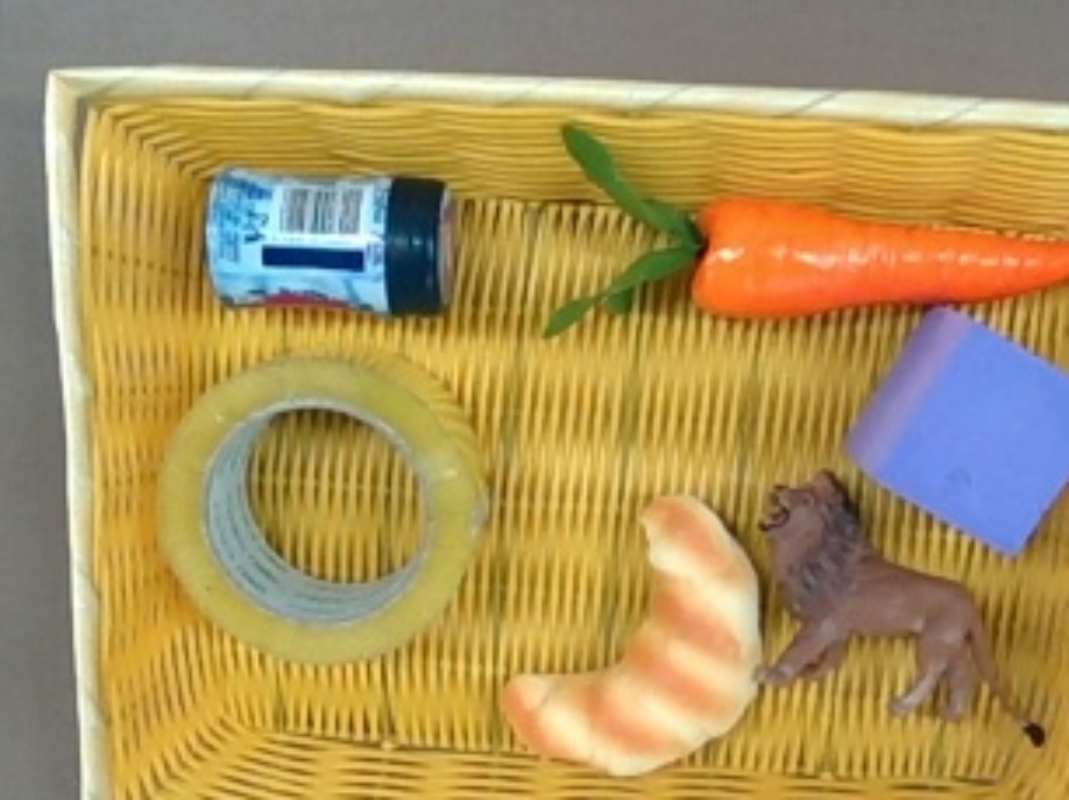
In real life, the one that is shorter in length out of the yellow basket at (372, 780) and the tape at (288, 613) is the tape.
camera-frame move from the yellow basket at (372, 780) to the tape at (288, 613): 2.2 centimeters left, 6.7 centimeters up and 4.4 centimeters back
